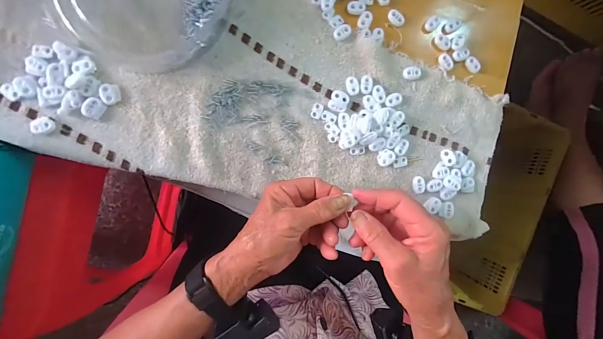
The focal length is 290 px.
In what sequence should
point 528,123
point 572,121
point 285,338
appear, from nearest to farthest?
point 285,338 < point 528,123 < point 572,121

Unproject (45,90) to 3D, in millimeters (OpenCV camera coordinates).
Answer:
(-266, -82, 298)

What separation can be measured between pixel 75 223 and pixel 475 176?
20.72 inches

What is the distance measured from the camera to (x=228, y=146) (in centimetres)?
33.6

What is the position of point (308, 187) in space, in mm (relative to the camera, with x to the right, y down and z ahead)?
(7, 19, 299)

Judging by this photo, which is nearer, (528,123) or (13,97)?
(13,97)

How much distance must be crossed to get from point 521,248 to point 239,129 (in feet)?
2.398

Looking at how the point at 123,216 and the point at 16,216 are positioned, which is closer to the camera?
the point at 16,216

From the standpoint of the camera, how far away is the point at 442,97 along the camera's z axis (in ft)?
1.206

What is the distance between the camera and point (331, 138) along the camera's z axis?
350 millimetres

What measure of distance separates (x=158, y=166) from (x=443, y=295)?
0.316 meters

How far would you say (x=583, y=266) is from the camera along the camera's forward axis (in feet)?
1.991

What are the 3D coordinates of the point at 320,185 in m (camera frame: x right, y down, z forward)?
(0.019, 0.017, 0.301)

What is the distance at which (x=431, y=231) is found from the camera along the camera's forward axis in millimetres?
253

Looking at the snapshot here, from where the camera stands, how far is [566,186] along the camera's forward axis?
69.5cm

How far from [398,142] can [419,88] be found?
0.075 meters

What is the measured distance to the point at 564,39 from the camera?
0.925 m

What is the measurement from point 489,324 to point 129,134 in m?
1.190

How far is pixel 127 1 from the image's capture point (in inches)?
12.14

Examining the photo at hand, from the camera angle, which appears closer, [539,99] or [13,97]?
[13,97]

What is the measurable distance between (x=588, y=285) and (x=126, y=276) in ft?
3.052

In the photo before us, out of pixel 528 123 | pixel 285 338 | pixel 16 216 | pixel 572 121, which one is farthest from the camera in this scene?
pixel 572 121

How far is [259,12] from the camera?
33.5cm
